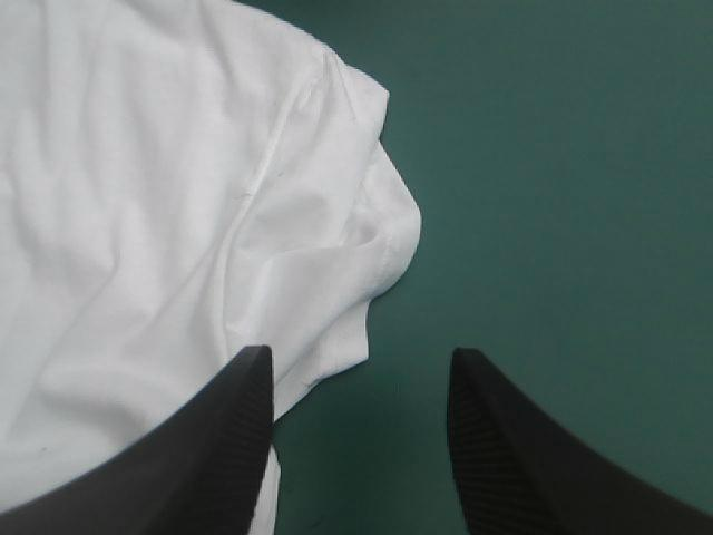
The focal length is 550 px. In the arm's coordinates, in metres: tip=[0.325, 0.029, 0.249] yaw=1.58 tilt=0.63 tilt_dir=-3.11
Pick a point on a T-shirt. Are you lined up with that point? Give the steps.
T-shirt: at (206, 201)
Spot straight below the gripper: (358, 391)
Offset right in the image ≈ -0.083 m
Offset up in the image ≈ 0.097 m
Image right, in the arm's axes = (cos(yaw), sin(yaw)) = (cos(1.58), sin(1.58)) = (-0.009, 1.000)
Image up, in the arm's axes = (-sin(yaw), cos(yaw)) = (-1.000, -0.009)
Move = offset right × image right + offset up × image up = -0.083 × (-0.009, 1.000) + 0.097 × (-1.000, -0.009) = (-0.096, -0.084) m
Goal = tip + move = (0.325, 0.029) + (-0.096, -0.084) = (0.229, -0.055) m
Length of the move = √((-0.096)² + (-0.084)²) = 0.128 m
Lined up (within 0.02 m)? 0.128 ≥ 0.02, so no
